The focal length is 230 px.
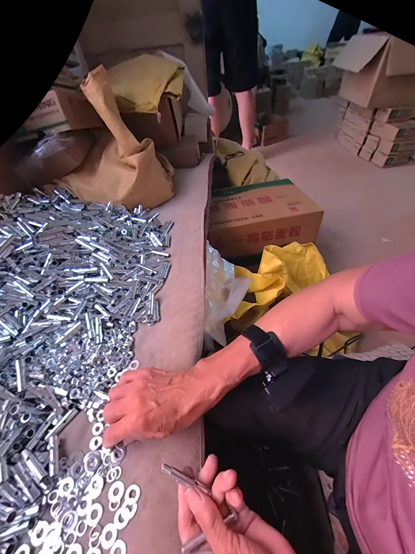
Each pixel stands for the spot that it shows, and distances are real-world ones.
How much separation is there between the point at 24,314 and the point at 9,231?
177mm

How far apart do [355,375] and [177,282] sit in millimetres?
344

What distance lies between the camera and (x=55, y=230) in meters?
0.478

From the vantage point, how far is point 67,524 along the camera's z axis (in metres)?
0.244

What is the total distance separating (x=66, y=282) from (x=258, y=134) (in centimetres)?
223.4

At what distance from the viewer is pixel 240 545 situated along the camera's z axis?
0.654ft

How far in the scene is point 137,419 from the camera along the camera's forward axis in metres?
0.247

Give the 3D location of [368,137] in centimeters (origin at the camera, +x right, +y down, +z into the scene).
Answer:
(145.3, -125.4, 208.3)

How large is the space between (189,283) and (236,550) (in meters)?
0.351

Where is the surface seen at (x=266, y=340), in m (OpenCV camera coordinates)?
(0.073, 0.078, 0.286)

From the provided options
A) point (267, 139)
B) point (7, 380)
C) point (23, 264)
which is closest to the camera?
point (7, 380)

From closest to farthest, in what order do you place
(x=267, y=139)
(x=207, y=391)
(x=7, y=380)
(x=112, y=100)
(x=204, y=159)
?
1. (x=207, y=391)
2. (x=7, y=380)
3. (x=112, y=100)
4. (x=204, y=159)
5. (x=267, y=139)

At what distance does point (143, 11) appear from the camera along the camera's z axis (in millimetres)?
915

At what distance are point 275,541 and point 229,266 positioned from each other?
504mm

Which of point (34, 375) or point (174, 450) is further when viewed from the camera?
point (34, 375)

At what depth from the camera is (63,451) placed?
0.953ft

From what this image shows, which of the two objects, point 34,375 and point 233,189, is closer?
point 34,375

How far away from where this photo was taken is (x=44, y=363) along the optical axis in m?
0.343

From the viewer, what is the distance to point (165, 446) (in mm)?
283

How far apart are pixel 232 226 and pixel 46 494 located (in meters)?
0.697

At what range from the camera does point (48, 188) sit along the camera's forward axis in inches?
23.84

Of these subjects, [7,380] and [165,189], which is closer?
[7,380]

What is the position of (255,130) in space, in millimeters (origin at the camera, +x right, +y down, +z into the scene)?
(425, -1295, 2049)
